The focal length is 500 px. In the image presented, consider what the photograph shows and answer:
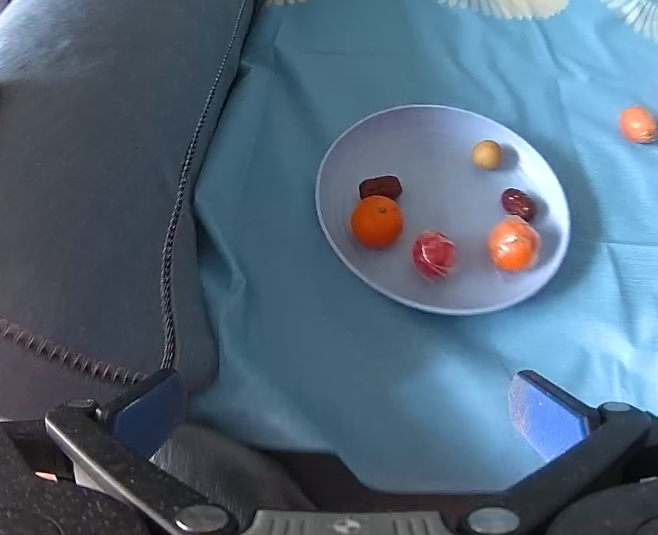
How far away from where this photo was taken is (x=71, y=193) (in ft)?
0.786

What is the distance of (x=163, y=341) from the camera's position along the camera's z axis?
0.892ft

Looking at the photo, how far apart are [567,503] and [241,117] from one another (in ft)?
1.404

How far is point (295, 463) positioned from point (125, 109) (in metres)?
0.240

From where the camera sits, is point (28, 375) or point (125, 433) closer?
point (125, 433)

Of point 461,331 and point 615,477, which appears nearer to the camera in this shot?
point 615,477

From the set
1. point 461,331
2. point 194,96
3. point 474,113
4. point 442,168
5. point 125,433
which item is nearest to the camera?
point 125,433

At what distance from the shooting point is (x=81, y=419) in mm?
88

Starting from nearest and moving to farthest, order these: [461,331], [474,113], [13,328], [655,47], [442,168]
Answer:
[13,328] → [461,331] → [442,168] → [474,113] → [655,47]

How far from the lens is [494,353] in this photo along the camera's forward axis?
0.327 meters

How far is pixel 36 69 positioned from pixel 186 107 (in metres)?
0.129

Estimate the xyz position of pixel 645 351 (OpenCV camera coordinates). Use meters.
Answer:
(0.242, 0.066, 0.323)

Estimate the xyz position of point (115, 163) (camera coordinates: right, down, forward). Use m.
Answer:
(-0.127, -0.060, 0.269)

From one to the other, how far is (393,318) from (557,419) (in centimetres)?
23.4

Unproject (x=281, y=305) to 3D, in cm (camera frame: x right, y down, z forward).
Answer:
(-3.3, 2.6, 34.2)

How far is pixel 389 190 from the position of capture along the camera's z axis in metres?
0.380

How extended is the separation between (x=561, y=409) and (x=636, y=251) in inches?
13.29

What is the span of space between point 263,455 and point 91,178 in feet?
0.606

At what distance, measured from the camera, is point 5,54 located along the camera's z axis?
25.5 centimetres

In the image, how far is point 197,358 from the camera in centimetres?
28.6

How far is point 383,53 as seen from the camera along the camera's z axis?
19.32 inches

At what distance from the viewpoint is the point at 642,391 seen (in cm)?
30.8
